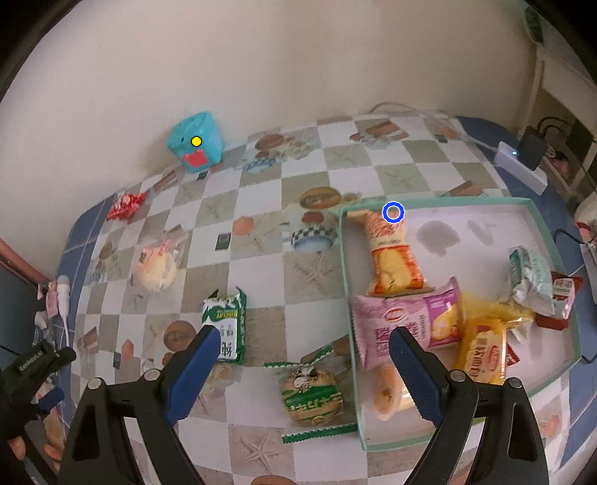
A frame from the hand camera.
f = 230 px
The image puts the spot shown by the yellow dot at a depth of 30.7 cm.
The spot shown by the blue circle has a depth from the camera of 20.9 cm.
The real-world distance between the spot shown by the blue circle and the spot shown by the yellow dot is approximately 31.7 cm.
